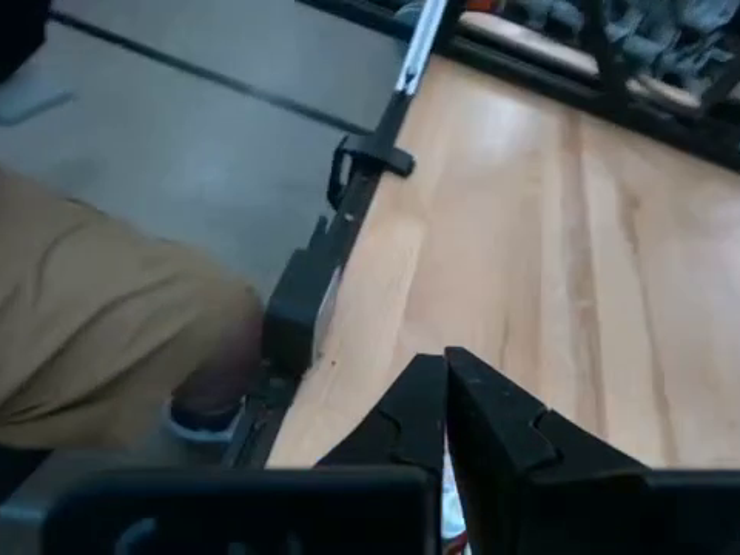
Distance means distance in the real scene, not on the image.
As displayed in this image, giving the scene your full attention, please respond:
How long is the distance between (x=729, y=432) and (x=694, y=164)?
1.181 feet

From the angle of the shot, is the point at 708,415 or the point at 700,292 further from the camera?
the point at 700,292

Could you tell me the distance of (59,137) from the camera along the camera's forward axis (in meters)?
1.406

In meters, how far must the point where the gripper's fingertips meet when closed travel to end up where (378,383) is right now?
0.178

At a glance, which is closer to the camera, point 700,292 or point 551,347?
point 551,347

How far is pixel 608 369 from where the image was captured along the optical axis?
32.7 centimetres

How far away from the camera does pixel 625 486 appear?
3.8cm

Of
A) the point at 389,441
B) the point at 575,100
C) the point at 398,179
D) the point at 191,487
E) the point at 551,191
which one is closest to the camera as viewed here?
the point at 191,487

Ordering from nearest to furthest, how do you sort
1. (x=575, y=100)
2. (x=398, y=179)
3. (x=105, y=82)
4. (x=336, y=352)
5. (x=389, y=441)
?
(x=389, y=441) → (x=336, y=352) → (x=398, y=179) → (x=575, y=100) → (x=105, y=82)

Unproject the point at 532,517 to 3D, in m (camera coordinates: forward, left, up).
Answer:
(0.056, -0.019, -0.028)

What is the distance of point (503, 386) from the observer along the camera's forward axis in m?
0.084

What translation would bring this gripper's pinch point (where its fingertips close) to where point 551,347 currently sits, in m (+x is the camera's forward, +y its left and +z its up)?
(0.219, -0.105, -0.027)

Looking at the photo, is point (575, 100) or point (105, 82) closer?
point (575, 100)

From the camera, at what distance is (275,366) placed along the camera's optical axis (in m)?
0.267

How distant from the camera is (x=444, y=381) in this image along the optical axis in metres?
0.086

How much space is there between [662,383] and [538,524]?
1.091 ft

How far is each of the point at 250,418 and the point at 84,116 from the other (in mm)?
1548

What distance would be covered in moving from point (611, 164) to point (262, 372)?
0.422 meters

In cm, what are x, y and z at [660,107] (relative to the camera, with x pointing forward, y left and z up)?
(56.8, -34.0, 20.0)

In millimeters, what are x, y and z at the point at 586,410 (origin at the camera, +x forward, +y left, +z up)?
(302, -134, -82)

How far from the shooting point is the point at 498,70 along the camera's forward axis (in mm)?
563

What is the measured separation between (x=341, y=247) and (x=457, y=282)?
83 millimetres

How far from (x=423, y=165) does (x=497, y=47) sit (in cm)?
25.3

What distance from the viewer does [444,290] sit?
0.338 meters

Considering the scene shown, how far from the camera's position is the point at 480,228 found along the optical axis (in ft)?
1.277

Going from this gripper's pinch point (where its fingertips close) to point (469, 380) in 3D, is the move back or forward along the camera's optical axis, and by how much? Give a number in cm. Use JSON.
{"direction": "back", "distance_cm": 2.2}

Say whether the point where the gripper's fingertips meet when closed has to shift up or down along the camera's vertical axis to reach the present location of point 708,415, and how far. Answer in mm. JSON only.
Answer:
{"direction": "down", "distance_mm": 73}
